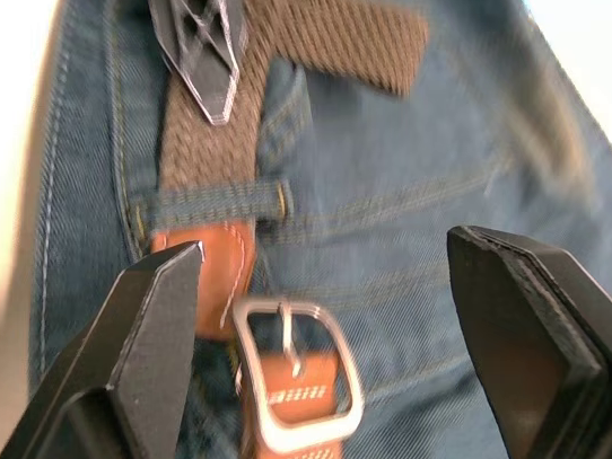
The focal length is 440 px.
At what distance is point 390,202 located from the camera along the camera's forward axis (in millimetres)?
212

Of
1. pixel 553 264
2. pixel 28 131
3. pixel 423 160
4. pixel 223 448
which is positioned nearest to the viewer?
pixel 553 264

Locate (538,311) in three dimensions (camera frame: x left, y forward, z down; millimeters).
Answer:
(-34, 65, 12)

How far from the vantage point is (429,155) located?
0.24m

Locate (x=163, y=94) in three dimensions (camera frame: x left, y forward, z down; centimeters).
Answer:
(4.8, 14.7, -4.5)

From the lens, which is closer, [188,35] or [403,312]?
[188,35]

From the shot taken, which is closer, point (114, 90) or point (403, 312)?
point (114, 90)

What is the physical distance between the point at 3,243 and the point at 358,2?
150 millimetres

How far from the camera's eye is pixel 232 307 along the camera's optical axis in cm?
12.5

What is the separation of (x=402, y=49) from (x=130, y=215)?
124 millimetres

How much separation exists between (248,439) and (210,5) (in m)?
0.13

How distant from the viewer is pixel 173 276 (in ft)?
0.27

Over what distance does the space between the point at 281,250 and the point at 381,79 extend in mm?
79

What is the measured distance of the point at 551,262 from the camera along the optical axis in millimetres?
72

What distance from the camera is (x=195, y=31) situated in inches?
5.59

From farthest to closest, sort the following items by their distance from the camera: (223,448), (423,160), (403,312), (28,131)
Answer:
(423,160) > (403,312) > (28,131) > (223,448)

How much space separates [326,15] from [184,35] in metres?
0.06

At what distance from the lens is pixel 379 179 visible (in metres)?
0.21

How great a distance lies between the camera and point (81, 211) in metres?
0.13

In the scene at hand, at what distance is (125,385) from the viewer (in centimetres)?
6.0

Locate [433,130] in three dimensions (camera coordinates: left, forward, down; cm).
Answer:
(-7.3, 25.5, -5.7)

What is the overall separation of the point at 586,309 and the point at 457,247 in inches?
1.35
